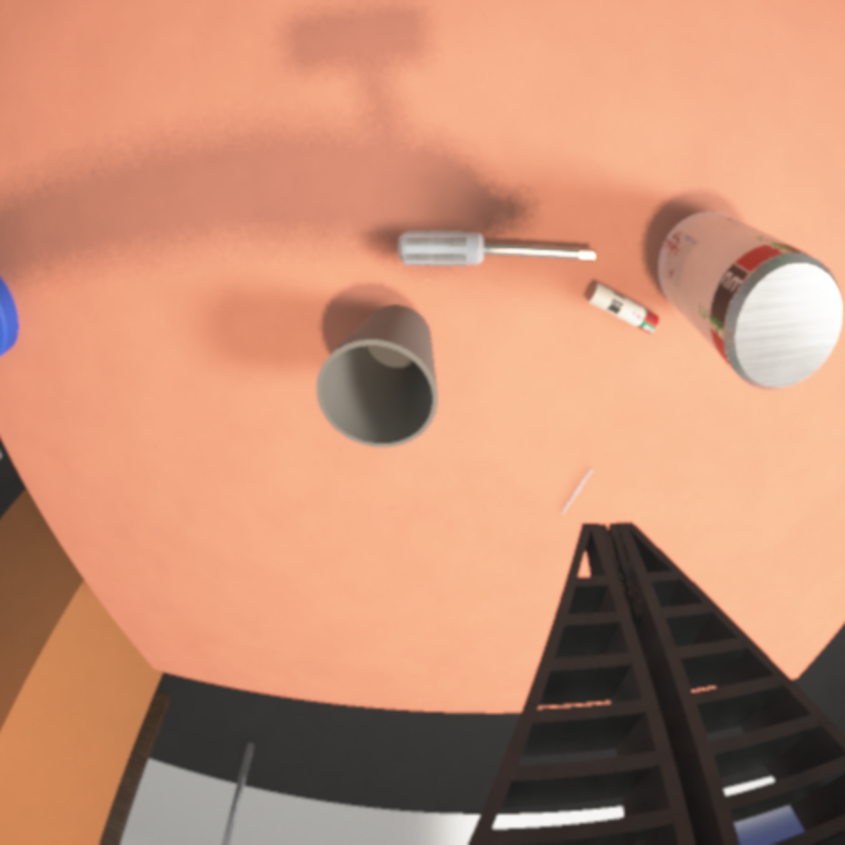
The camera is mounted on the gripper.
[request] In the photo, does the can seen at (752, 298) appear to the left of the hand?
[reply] No.
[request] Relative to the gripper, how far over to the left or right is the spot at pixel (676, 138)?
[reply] Roughly 10.0cm to the right.
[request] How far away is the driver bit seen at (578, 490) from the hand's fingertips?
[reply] I'd put it at 30.0cm.
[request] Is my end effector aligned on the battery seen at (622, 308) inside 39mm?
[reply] No.
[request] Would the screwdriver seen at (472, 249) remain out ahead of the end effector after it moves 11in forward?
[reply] No.
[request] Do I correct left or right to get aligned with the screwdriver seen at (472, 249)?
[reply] I'm going with left.
